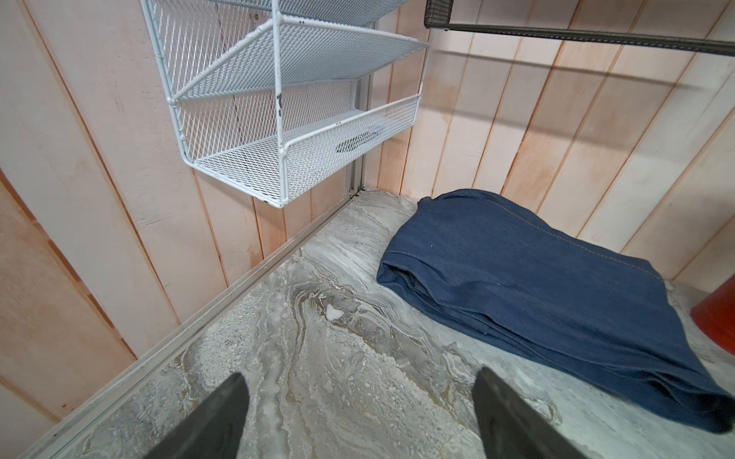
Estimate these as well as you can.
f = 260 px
lens-to-point at column 175, row 114 distance ... 22.4 cm
lens-to-point at column 355, row 142 distance ... 29.6 cm
closest to lens, the point at column 624, row 26 or the point at column 159, row 261 ... The point at column 159, row 261
dist the point at column 430, row 341 to the point at column 627, row 108 ... 39.9 cm
